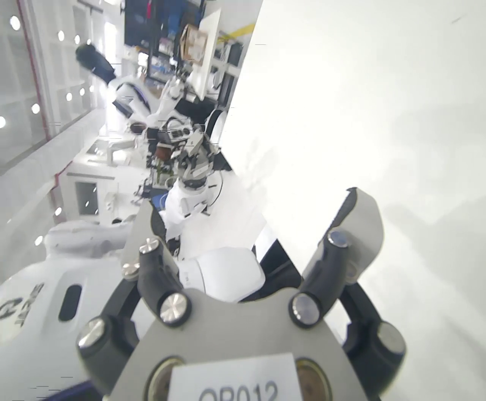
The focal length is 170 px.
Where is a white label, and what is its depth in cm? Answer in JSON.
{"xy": [235, 380], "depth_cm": 4.3}
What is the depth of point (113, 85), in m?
1.33
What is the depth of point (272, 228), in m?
0.37
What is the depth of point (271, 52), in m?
0.45
